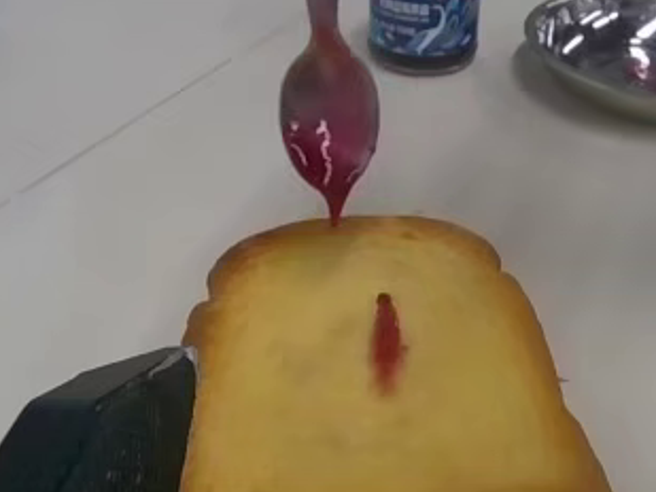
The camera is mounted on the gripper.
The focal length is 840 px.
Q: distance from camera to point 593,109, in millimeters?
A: 396
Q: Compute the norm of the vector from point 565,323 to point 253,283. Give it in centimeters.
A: 10.4
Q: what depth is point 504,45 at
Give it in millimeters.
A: 457
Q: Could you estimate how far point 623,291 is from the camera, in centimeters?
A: 28.7
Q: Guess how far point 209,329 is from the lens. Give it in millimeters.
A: 246
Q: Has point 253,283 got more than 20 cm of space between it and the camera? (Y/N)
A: Y
